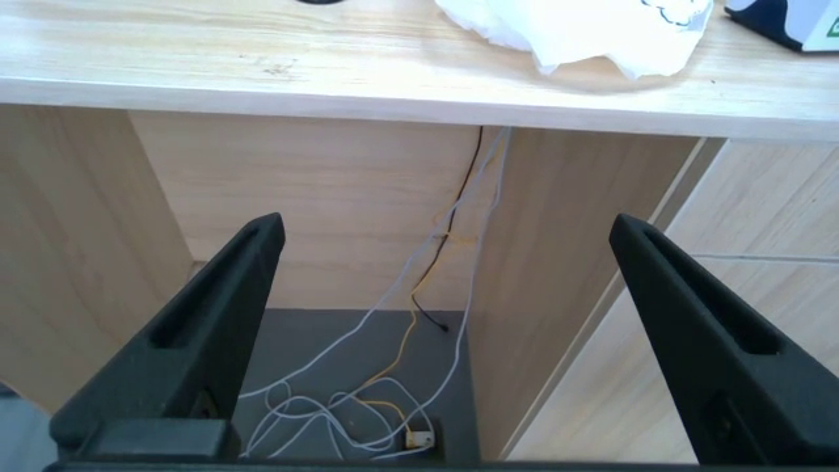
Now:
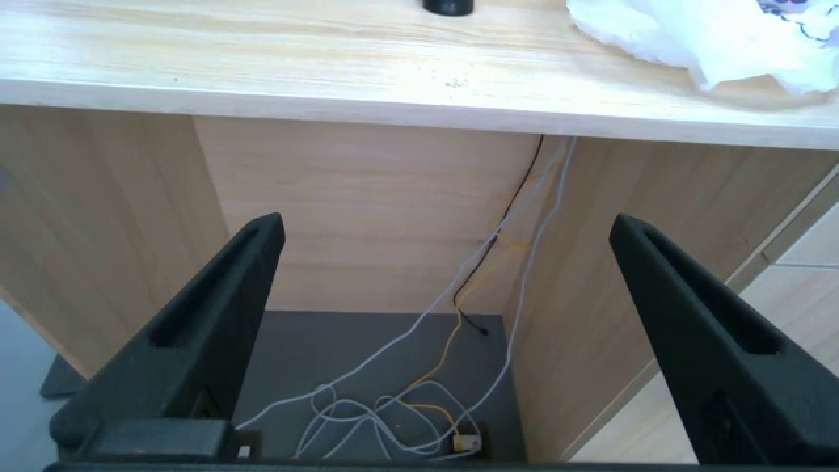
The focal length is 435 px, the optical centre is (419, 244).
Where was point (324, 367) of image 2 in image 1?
[281, 364]
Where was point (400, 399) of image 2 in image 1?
[355, 395]
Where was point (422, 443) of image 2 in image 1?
[374, 440]
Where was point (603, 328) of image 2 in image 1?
[532, 322]
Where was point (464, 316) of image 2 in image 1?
[423, 313]
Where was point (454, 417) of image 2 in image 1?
[405, 413]
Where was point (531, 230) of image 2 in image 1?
[481, 224]
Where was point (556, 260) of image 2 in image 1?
[500, 254]
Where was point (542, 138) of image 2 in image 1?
[480, 131]
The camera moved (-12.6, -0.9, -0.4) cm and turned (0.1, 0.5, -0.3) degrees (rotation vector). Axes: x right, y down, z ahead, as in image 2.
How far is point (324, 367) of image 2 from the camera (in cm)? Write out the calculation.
In image 1: (281, 364)
Lens distortion: small
Without the rotation = (281, 364) rotated by (-0.1, -0.5, 0.3) degrees = (276, 364)
Shift in x = 276 - 324 = -48 px
Pixels from centre = 276 - 419 = -143 px
Depth = (focal length * move right - pixels from centre * move ahead) / shift = (435 * (-12.6) - (-143) * (-0.4)) / (-48) = (-5481 - 57.2) / (-48) = -5538.2 / (-48) = 115.4 cm
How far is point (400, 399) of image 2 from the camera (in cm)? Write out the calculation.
In image 1: (355, 395)
Lens distortion: small
Without the rotation = (355, 395) rotated by (-0.1, -0.5, 0.3) degrees = (350, 396)
Shift in x = 350 - 400 = -50 px
Pixels from centre = 350 - 419 = -69 px
Depth = (focal length * move right - pixels from centre * move ahead) / shift = (435 * (-12.6) - (-69) * (-0.4)) / (-50) = (-5481 - 27.6) / (-50) = -5508.6 / (-50) = 110.2 cm
